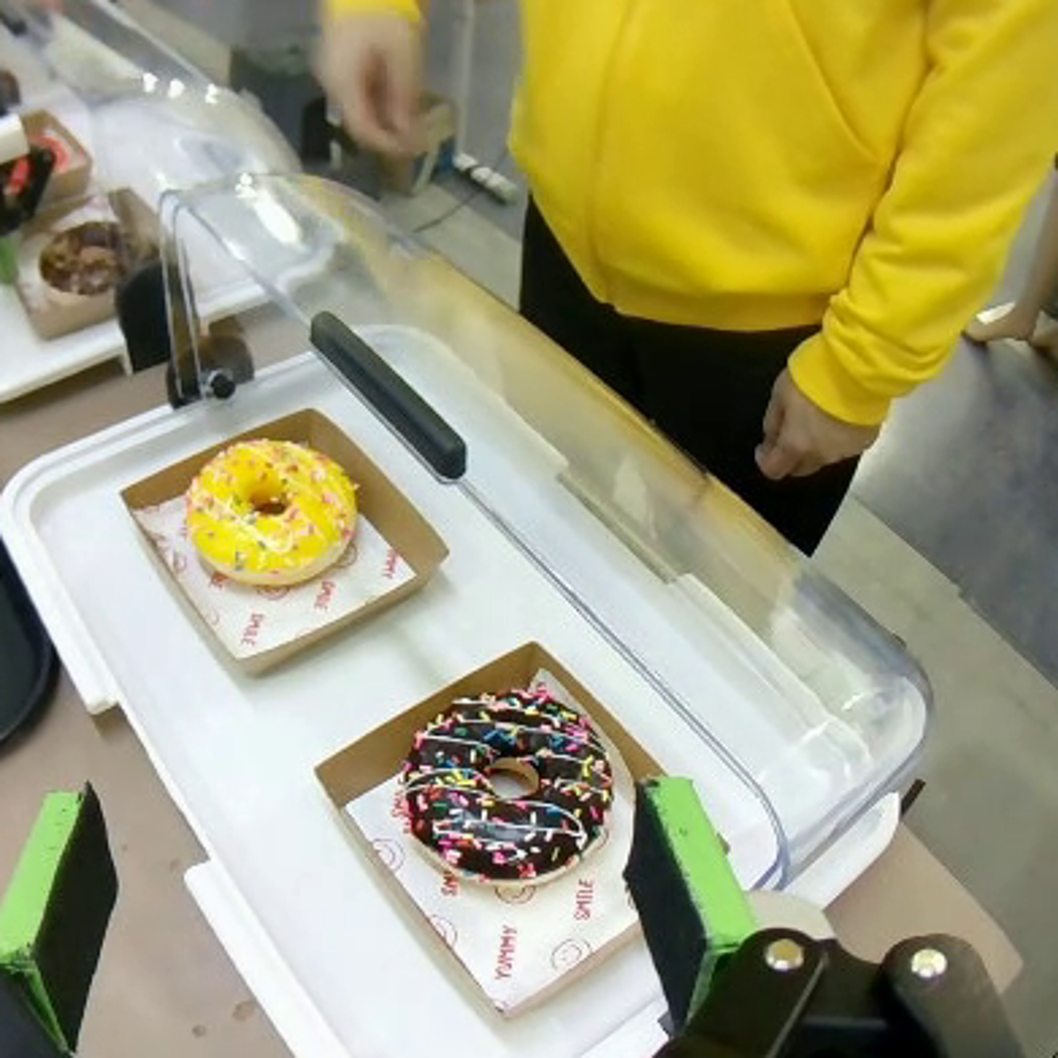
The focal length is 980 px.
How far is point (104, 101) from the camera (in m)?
0.597
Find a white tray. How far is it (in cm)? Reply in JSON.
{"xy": [234, 745], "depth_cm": 46.0}
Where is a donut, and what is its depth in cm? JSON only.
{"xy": [488, 834], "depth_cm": 40.1}
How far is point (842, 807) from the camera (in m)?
0.299
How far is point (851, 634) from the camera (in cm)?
34.4
